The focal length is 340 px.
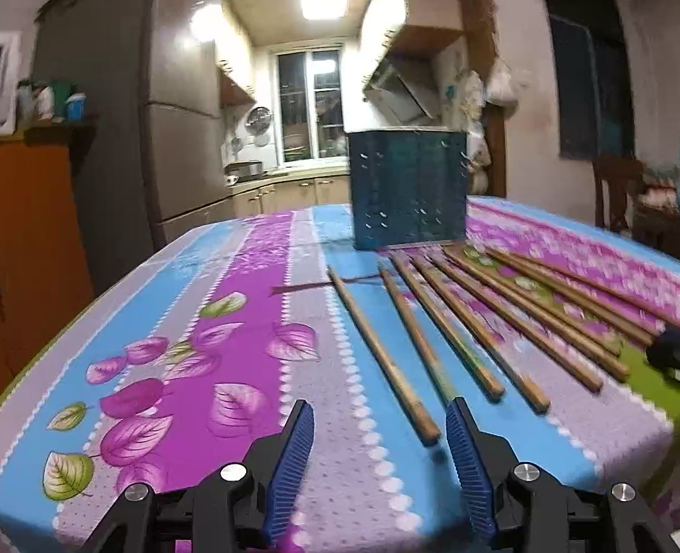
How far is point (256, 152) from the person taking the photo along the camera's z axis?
345.7 cm

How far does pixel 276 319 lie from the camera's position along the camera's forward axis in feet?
0.819

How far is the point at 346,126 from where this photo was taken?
3.535m

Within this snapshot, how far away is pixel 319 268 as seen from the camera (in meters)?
0.357

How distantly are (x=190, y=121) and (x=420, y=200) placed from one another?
0.986m

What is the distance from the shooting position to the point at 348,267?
348mm

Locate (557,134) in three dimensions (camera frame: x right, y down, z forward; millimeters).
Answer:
(1136, -811, 1470)

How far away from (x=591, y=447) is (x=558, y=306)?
0.472 feet

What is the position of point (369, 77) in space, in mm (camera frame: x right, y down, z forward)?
(212, -1793, 2698)

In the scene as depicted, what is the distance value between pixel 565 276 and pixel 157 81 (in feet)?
3.497

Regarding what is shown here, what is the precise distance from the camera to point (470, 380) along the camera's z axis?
0.518 ft

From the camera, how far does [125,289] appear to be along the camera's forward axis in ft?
1.254

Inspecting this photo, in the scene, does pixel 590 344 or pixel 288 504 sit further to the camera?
pixel 590 344

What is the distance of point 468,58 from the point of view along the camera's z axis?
5.108ft

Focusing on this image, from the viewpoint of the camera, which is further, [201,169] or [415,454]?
[201,169]

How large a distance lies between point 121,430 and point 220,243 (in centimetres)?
43.6

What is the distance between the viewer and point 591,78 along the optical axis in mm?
1432

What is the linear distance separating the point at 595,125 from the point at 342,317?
7.379 ft

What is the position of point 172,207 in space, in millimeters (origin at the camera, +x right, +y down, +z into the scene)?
(-497, -213, 922)

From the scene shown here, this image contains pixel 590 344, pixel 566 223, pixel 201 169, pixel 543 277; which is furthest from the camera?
pixel 201 169

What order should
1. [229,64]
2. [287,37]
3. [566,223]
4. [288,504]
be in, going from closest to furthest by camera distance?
[288,504]
[566,223]
[229,64]
[287,37]

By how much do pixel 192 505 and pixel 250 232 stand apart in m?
0.574
